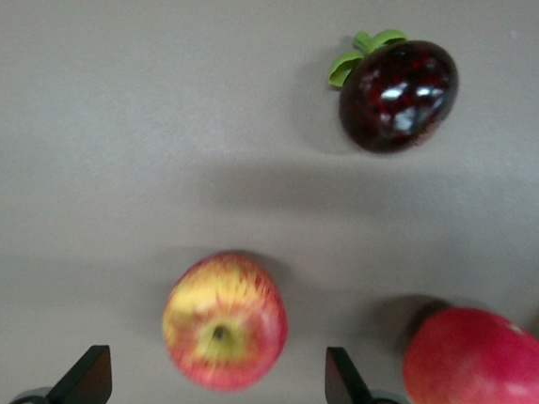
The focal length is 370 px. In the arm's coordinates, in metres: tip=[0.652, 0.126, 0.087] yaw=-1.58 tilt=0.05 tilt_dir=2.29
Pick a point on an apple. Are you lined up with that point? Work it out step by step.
Apple: pixel (224, 315)
Spot straight below the gripper: (224, 336)
Offset right in the image: about 0.001 m
Offset up in the image: about 0.013 m
Image right, in the arm's axes = (cos(yaw), sin(yaw)) = (cos(-1.58), sin(-1.58)) = (-0.009, -1.000)
Image up, in the arm's axes = (-sin(yaw), cos(yaw)) = (1.000, -0.009)
Move = offset right * image right + offset up * image up = 0.001 * (-0.009, -1.000) + 0.013 * (1.000, -0.009) = (0.013, -0.001) m
Target = tip + move = (0.652, 0.126) + (0.013, -0.001) = (0.665, 0.125) m
Distance to move = sqrt(0.013^2 + (-0.001)^2) = 0.013 m
Lined up (within 0.02 m)? 0.013 < 0.02, so yes
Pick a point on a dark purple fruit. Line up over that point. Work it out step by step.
Dark purple fruit: pixel (398, 94)
Spot straight below the gripper: (224, 336)
Offset right in the image: about 0.091 m
Offset up in the image: about 0.126 m
Image right, in the arm's axes = (cos(yaw), sin(yaw)) = (cos(-1.58), sin(-1.58)) = (-0.009, -1.000)
Image up, in the arm's axes = (-sin(yaw), cos(yaw)) = (1.000, -0.009)
Move = offset right * image right + offset up * image up = 0.091 * (-0.009, -1.000) + 0.126 * (1.000, -0.009) = (0.125, -0.092) m
Target = tip + move = (0.652, 0.126) + (0.125, -0.092) = (0.777, 0.034) m
Distance to move = sqrt(0.125^2 + (-0.092)^2) = 0.155 m
Lined up to begin with (within 0.02 m)? 0.155 >= 0.02, so no
